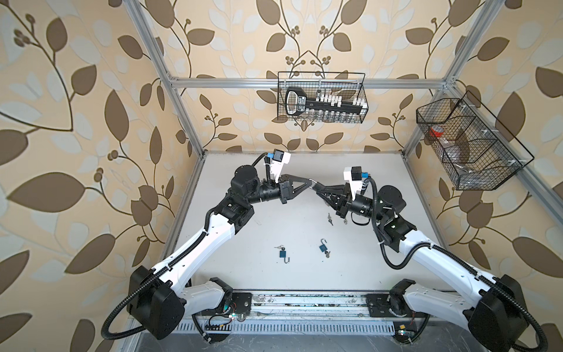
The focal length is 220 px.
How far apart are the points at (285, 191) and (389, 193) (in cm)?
27.1
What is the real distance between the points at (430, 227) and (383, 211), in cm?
54.9
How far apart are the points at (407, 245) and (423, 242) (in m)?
0.037
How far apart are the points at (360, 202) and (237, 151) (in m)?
0.842
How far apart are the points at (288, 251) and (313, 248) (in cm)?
10.4
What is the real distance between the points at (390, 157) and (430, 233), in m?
0.453
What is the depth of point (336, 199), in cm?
63.6
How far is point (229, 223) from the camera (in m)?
0.520
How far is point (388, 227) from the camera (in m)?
0.581
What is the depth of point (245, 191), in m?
0.546
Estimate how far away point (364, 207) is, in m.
0.610
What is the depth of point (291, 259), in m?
0.865
